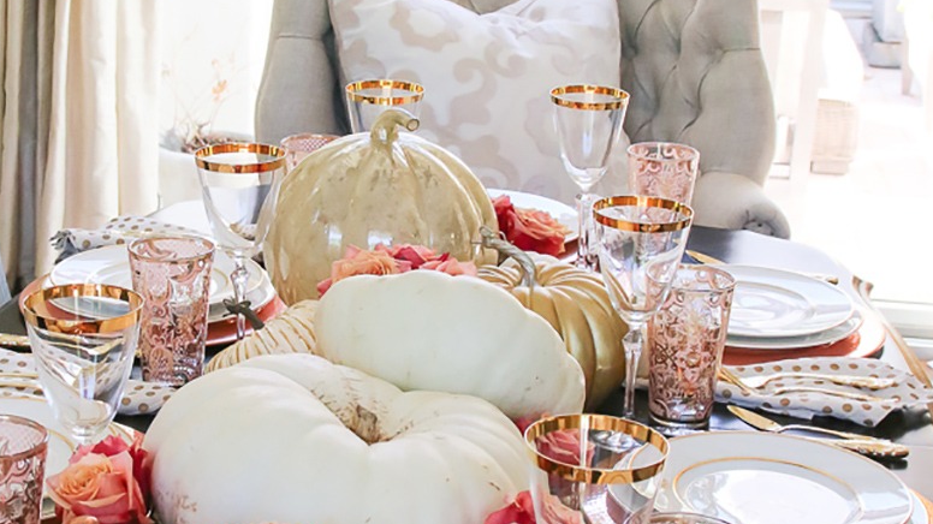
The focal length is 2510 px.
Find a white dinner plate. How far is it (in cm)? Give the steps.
Pixel: (785, 488)
Opposite edges: (664, 466), (909, 512)
Apparent size = sqrt((909 - 664)^2 + (512 - 466)^2) = 249 px
Actual size ≈ 20.5 cm
Distance = focal length * actual size / apparent size = 2510 * 20.5 / 249 = 206.6 cm
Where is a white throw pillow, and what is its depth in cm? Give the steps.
Pixel: (486, 65)
Opposite edges: (331, 7), (623, 141)
Apparent size = sqrt((623 - 331)^2 + (141 - 7)^2) = 321 px
Actual size ≈ 46.2 cm
Distance = focal length * actual size / apparent size = 2510 * 46.2 / 321 = 361.3 cm
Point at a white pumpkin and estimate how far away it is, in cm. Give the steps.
Pixel: (334, 463)
Opposite edges: (147, 434), (526, 484)
Apparent size = sqrt((526 - 147)^2 + (484 - 434)^2) = 382 px
Actual size ≈ 26.2 cm
Distance = focal length * actual size / apparent size = 2510 * 26.2 / 382 = 172.2 cm
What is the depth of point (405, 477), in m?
1.703
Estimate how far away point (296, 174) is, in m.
2.350
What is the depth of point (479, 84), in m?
3.577
